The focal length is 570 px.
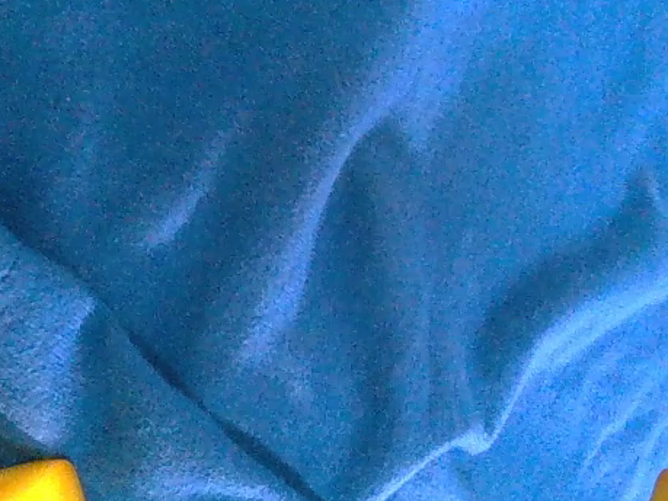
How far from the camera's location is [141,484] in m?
0.093

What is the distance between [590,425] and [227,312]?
0.134 metres

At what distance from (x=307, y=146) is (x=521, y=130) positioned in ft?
0.220

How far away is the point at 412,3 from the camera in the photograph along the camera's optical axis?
12.0cm

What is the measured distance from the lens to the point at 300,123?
0.109m

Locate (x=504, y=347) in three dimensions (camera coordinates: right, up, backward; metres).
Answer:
(0.044, -0.025, -0.144)

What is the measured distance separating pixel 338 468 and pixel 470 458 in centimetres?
4.7

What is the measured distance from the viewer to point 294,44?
4.28 inches

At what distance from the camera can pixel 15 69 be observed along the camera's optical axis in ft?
0.278

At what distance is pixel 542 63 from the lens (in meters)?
0.151

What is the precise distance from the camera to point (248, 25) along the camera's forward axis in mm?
104

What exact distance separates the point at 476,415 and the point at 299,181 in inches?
2.91

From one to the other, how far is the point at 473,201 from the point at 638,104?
0.256ft

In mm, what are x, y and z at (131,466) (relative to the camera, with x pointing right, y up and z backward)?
(-33, -35, -92)

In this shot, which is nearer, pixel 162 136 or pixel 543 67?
pixel 162 136

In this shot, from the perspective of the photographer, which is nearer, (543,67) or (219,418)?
(219,418)

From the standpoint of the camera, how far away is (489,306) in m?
0.145

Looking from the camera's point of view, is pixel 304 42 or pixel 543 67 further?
pixel 543 67

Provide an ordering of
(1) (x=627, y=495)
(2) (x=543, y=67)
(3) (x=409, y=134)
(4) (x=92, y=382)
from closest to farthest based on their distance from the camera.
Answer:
(4) (x=92, y=382) < (3) (x=409, y=134) < (2) (x=543, y=67) < (1) (x=627, y=495)

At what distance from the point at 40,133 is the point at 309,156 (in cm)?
4.5

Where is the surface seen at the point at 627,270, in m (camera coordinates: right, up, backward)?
(0.091, -0.006, -0.172)

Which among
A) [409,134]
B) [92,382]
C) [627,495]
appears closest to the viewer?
[92,382]

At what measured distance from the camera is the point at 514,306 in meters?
0.149
